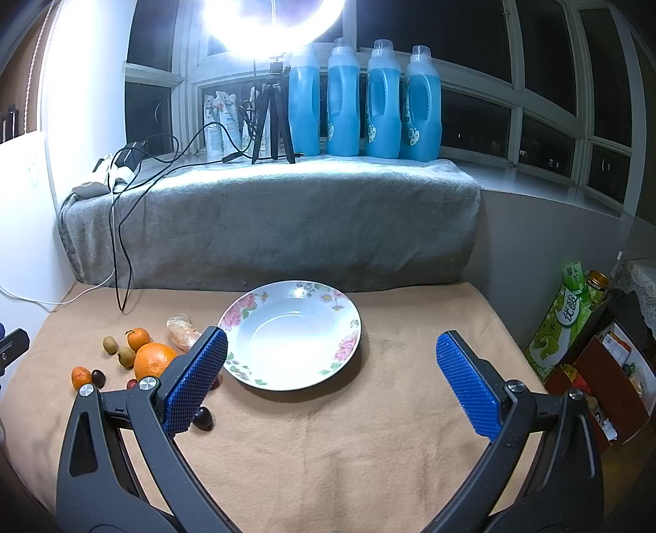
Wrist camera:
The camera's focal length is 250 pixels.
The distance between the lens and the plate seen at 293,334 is 30.9 centimeters.
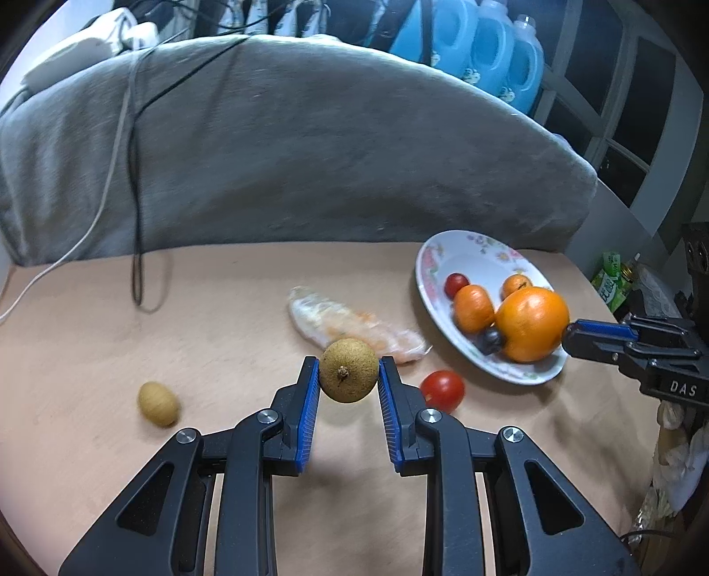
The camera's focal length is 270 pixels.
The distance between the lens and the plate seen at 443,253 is 25.7 centimeters.
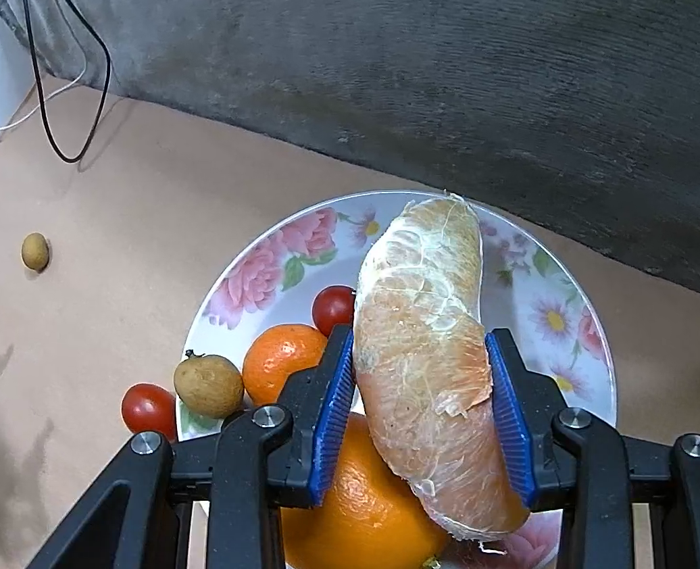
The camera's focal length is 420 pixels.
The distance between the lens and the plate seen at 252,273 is 18.7 centimeters.
